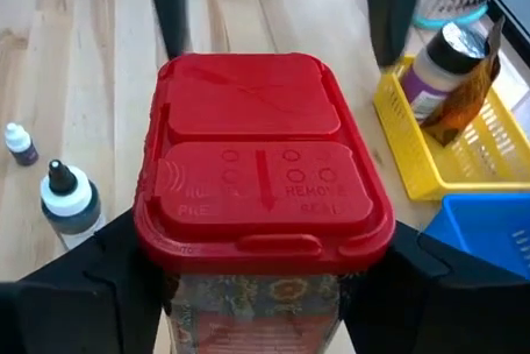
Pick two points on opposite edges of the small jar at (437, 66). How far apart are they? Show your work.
Actual size ~ 4.3 cm
Edges: (421, 52), (457, 85)
Apparent size = sqrt((457 - 421)**2 + (85 - 52)**2) = 49 px
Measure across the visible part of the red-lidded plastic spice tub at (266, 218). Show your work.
Actual size ~ 4.6 cm
Edges: (135, 205), (389, 202)
Apparent size = sqrt((389 - 135)**2 + (205 - 202)**2) = 254 px
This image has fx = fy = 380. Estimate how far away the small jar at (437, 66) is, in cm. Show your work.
Depth = focal length * actual size / apparent size = 380 * 4.3 / 49 = 33.3 cm
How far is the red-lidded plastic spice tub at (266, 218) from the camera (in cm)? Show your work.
Depth = focal length * actual size / apparent size = 380 * 4.6 / 254 = 6.9 cm
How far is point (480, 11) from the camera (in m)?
0.541
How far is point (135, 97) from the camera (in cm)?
38.0
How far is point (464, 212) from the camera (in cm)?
31.7
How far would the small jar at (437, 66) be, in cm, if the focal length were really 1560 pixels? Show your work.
Depth = focal length * actual size / apparent size = 1560 * 4.3 / 49 = 136.9 cm
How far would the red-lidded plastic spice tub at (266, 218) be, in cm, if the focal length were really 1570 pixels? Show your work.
Depth = focal length * actual size / apparent size = 1570 * 4.6 / 254 = 28.4 cm
